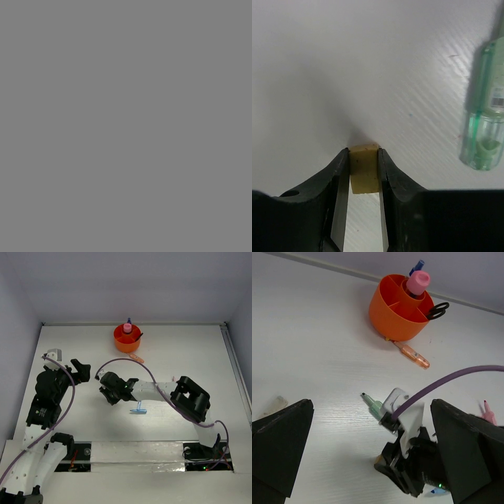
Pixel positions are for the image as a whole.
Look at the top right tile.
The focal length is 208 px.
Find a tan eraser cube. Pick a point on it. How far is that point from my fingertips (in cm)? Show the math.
Where the fingertips would meet: pixel (364, 154), depth ≈ 14.9 cm
Tan eraser cube: pixel (363, 169), depth ≈ 13.9 cm
Ahead = object depth − fingertip depth = 13.9 − 14.9 = -1.0 cm
Right of the fingertips ≈ 0.0 cm
Down from the fingertips ≈ 0.9 cm
Distance = √(ahead² + right² + down²) = √((-1.0)² + 0.0² + 0.9²) = 1.3 cm
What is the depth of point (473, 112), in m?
0.14
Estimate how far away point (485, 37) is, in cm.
12.7
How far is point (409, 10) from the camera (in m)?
0.13
